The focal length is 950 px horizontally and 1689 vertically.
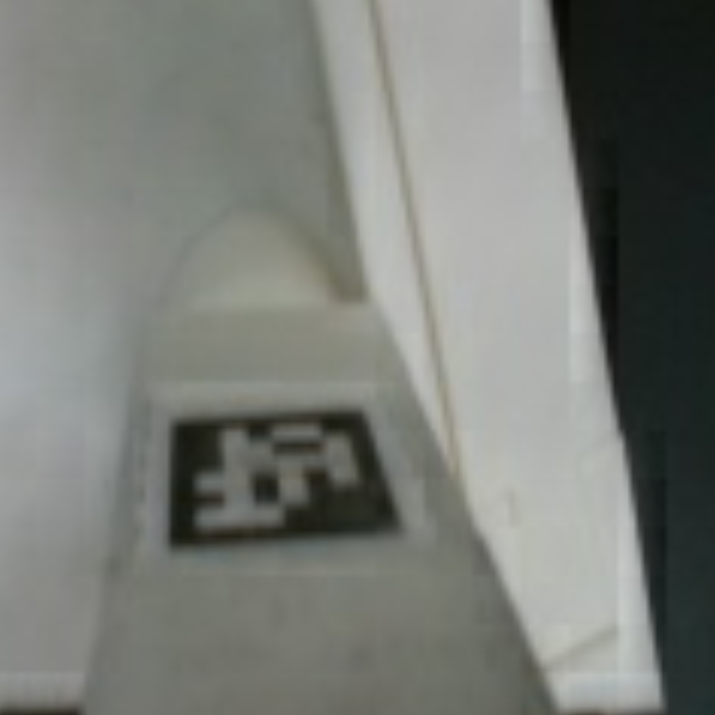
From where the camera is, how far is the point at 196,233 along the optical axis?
148 millimetres

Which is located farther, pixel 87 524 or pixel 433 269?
pixel 87 524

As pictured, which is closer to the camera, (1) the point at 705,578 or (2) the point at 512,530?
(2) the point at 512,530

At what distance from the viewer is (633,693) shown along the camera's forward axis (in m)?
0.138

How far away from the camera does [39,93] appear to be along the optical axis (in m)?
0.142

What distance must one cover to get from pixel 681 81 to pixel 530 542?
0.051 m

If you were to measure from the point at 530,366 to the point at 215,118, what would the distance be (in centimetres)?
5.2

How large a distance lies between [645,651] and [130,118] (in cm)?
8.6

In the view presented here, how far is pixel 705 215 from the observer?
0.159 m

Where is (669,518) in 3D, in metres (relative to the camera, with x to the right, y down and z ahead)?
(0.050, 0.015, 0.165)

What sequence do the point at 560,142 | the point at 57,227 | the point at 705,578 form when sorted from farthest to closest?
the point at 705,578
the point at 57,227
the point at 560,142

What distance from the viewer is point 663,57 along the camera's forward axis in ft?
0.507

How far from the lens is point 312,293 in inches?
5.65

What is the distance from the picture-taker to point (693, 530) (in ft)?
0.545

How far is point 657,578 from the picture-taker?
0.546 ft

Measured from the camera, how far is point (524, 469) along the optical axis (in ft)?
0.433

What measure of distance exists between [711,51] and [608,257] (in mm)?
23

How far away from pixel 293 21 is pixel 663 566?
0.260 feet

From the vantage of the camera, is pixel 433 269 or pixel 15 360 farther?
pixel 15 360

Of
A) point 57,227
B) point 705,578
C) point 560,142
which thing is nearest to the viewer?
point 560,142

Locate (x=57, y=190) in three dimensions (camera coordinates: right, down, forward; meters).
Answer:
(-0.047, -0.015, 0.145)

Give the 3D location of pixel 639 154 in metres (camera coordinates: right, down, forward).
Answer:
(0.044, -0.018, 0.156)
